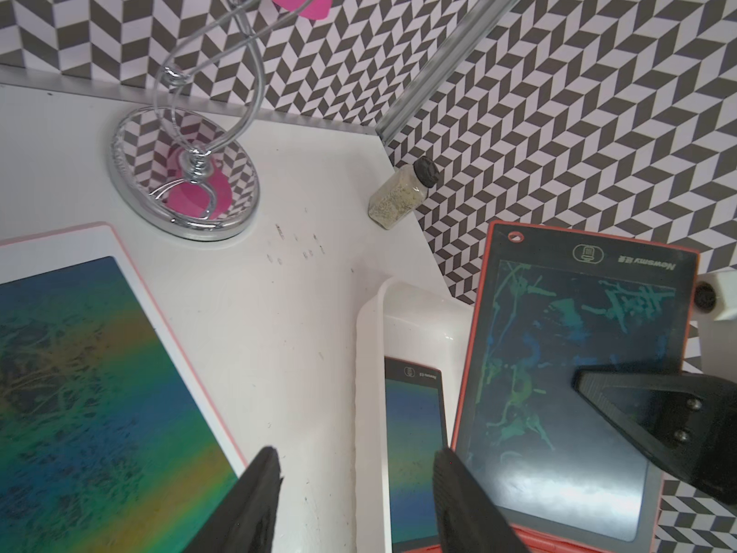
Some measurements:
1. what's the real distance the small spice bottle at (400, 197) to the held tablet at (568, 383)
Use inches. No need to be exact.
13 inches.
2. Is the small spice bottle's width under 1.2 inches? (yes/no)
No.
3. Checking: how far is the held tablet from my camera right now in inches? No need to be exact.
9 inches.
4. Quick one: depth of the small spice bottle in inches? No need to be exact.
19 inches.
